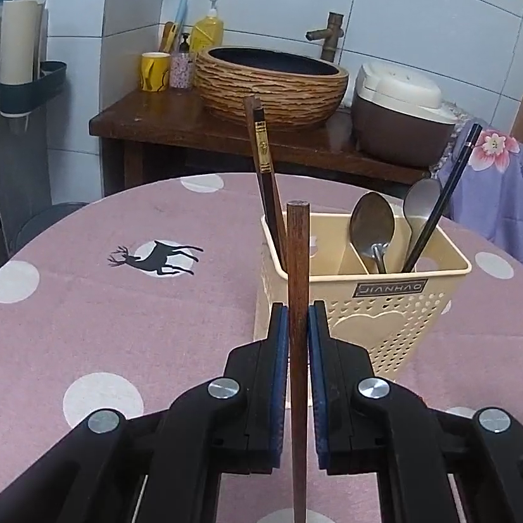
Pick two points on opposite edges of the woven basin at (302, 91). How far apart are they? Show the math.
True span ≈ 34.8 cm
Edge pixels: (194, 79), (342, 97)
Apparent span = √((342 − 194)² + (97 − 79)²) = 149 px
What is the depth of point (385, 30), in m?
1.11
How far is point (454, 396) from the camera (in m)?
0.33
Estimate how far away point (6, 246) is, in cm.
72.3
